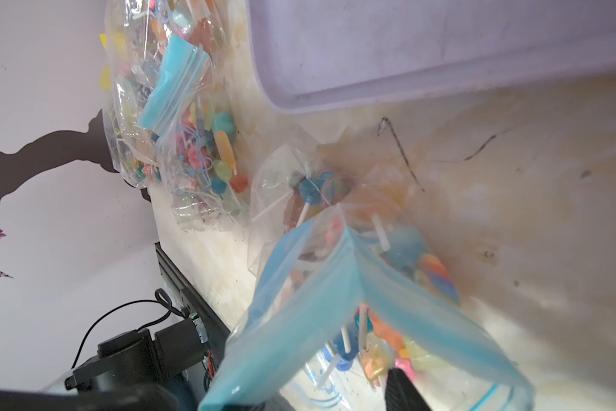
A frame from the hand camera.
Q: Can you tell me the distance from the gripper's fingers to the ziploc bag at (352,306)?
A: Something like 0.035 meters.
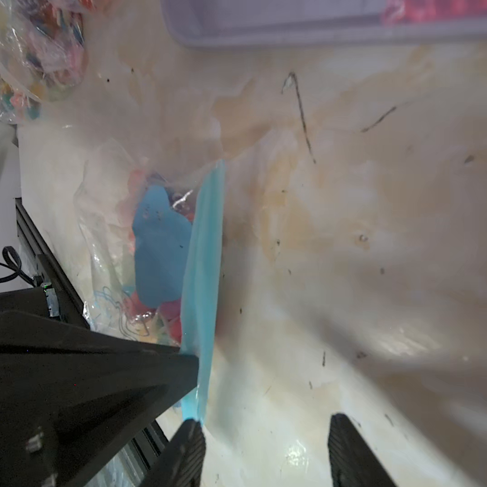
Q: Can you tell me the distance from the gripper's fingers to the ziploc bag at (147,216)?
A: Something like 0.109 meters.
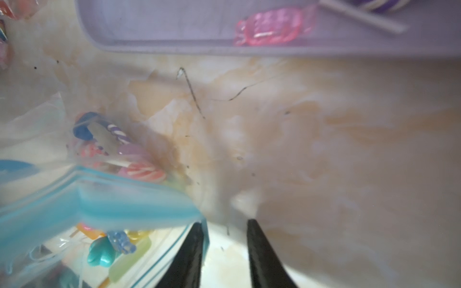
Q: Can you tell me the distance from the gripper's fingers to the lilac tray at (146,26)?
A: Something like 0.136 meters.
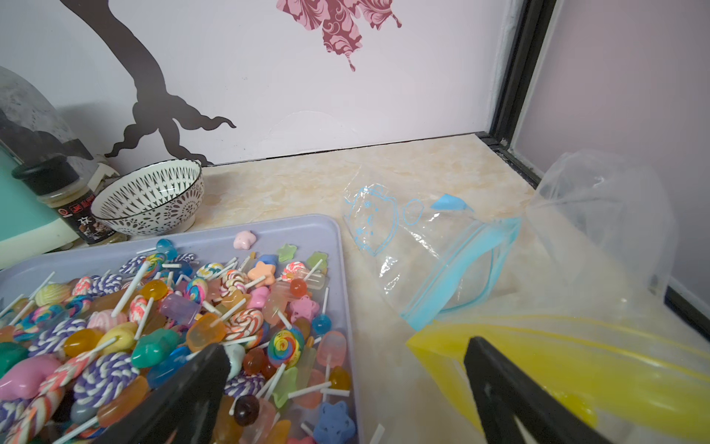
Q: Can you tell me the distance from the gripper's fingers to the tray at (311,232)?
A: Something like 0.215 meters.
